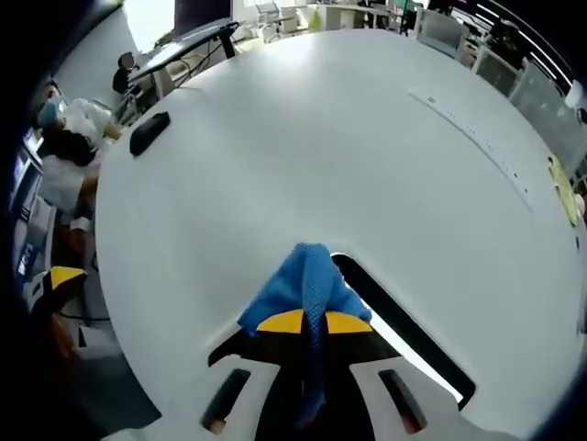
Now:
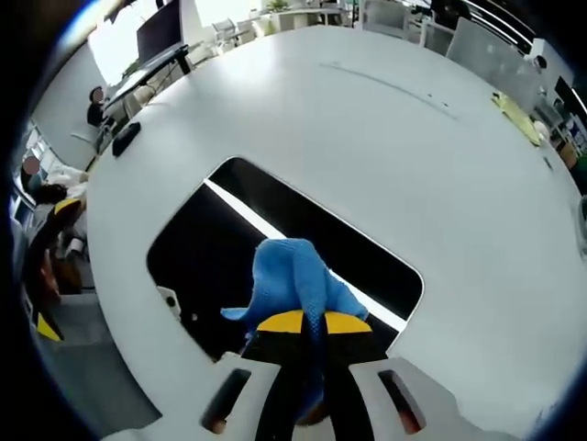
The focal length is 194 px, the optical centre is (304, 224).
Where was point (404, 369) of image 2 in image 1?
on the gripper
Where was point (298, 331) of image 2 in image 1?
on the gripper
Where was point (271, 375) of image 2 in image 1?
on the gripper
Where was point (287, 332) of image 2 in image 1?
on the gripper
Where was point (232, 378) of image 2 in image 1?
on the gripper
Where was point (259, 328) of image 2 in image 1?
on the gripper
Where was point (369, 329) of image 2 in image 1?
on the gripper
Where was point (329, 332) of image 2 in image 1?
on the gripper
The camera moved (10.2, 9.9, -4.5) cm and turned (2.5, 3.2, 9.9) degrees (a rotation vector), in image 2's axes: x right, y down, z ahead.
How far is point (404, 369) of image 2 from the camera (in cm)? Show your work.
Match in image 1: it moves with the camera, so can't triangulate
Estimated depth ≈ 5.0 cm
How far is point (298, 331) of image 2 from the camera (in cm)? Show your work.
Match in image 1: it moves with the camera, so can't triangulate
Estimated depth ≈ 8.2 cm
